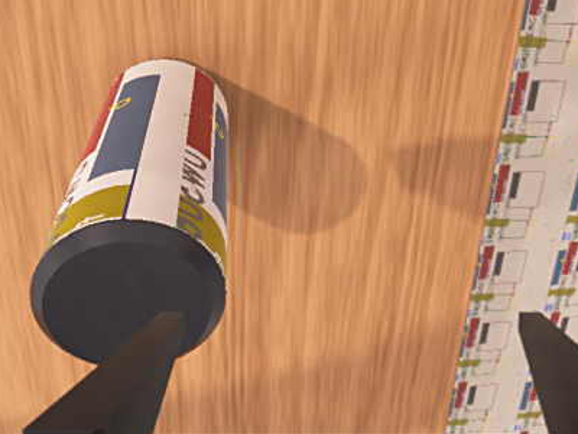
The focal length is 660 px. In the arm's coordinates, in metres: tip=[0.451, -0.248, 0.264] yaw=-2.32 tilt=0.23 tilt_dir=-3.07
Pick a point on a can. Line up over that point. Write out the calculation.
Can: pixel (140, 217)
Where the gripper would land: (288, 52)
Offset right in the image ≈ -0.050 m
Offset up in the image ≈ 0.001 m
Image right, in the arm's axes = (cos(yaw), sin(yaw)) = (cos(-2.32), sin(-2.32)) = (-0.681, -0.732)
Image up, in the arm's axes = (-sin(yaw), cos(yaw)) = (0.732, -0.681)
Move = offset right × image right + offset up × image up = -0.050 × (-0.681, -0.732) + 0.001 × (0.732, -0.681) = (0.035, 0.036) m
Target = tip + move = (0.451, -0.248) + (0.035, 0.036) = (0.486, -0.212) m
Distance to move = √(0.035² + 0.036²) = 0.050 m
Lined up before the move (within 0.02 m)? 0.050 ≥ 0.02, so no
